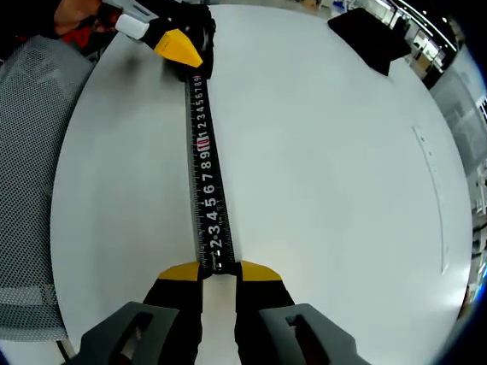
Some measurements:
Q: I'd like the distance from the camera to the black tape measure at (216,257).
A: 10.9 cm.
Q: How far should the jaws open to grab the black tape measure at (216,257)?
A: 2.3 cm.
